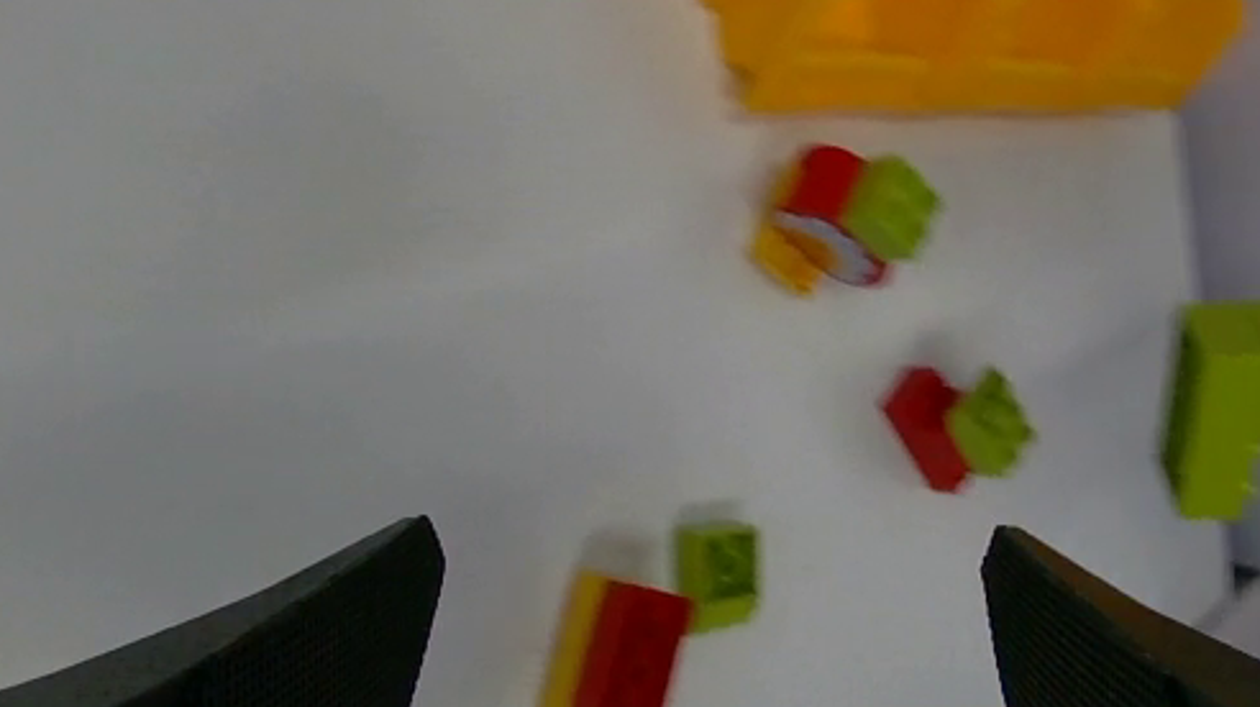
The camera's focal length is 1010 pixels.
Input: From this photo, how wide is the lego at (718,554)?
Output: It's about 3.7 cm across.
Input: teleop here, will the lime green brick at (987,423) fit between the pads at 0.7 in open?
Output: no
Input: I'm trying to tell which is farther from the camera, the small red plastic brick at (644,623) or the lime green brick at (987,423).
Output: I'd go with the lime green brick.
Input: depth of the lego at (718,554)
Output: Its depth is about 43.1 cm.
